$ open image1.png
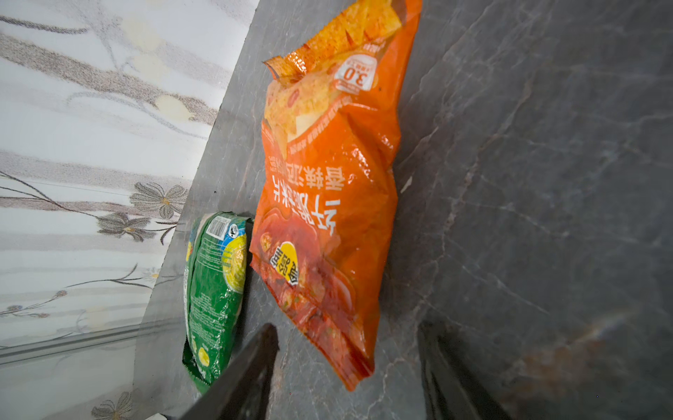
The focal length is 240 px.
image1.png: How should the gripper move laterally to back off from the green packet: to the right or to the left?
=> right
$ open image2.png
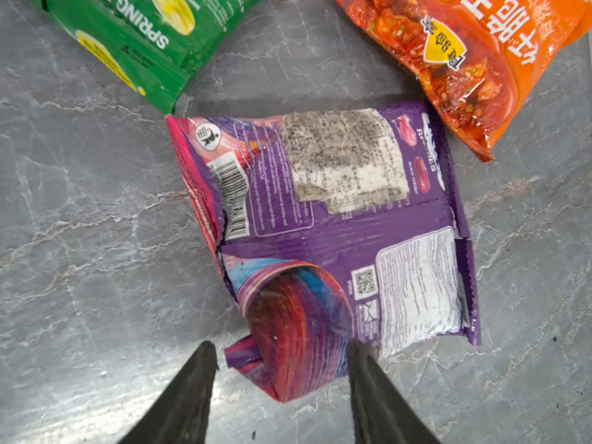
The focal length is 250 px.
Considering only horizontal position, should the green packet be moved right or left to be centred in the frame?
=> right
